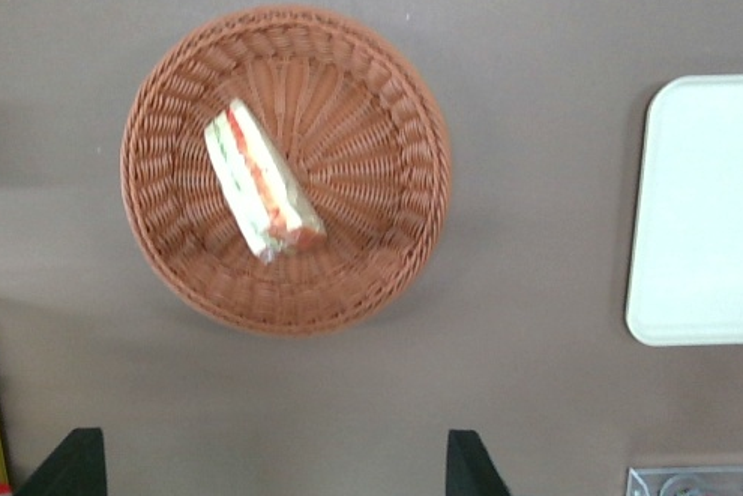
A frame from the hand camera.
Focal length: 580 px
- Tell me how far the end effector's fingertips are from the basket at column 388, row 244. Use inches. A rough figure will do.
- around 16 inches
